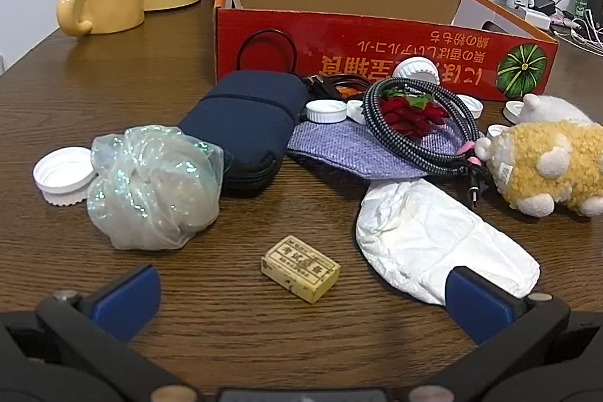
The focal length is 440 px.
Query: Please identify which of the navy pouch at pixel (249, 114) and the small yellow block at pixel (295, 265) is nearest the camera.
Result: the small yellow block
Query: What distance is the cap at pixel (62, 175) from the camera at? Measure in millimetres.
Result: 231 millimetres
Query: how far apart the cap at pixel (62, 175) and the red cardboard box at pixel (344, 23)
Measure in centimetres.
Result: 24.3 centimetres
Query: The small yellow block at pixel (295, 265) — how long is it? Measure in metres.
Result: 0.033 metres
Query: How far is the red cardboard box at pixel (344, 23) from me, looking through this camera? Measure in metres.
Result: 0.346 metres
